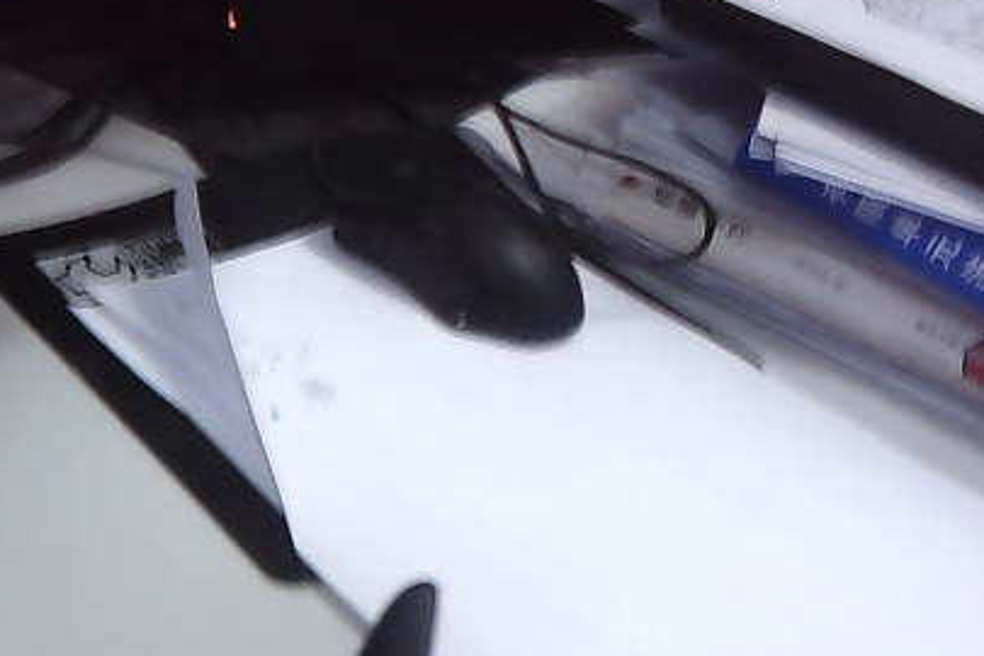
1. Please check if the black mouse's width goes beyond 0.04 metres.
yes
